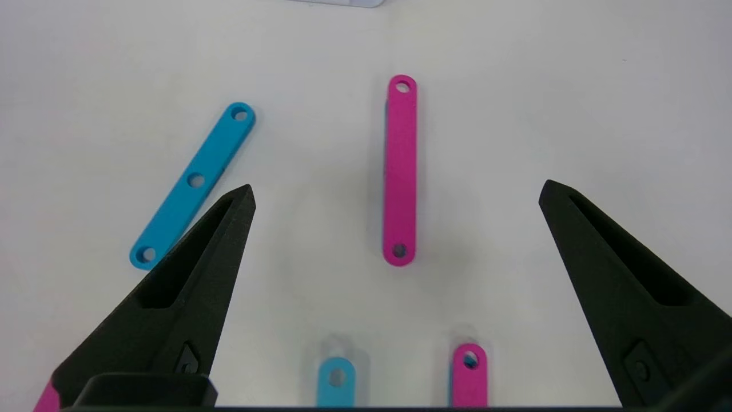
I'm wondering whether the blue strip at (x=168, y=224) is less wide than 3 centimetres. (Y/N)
Y
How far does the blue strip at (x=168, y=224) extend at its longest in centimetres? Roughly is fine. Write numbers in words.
Twelve centimetres
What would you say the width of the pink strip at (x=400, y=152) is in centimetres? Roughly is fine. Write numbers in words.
Two centimetres
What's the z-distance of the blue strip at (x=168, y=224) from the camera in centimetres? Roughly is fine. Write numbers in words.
Twenty-one centimetres
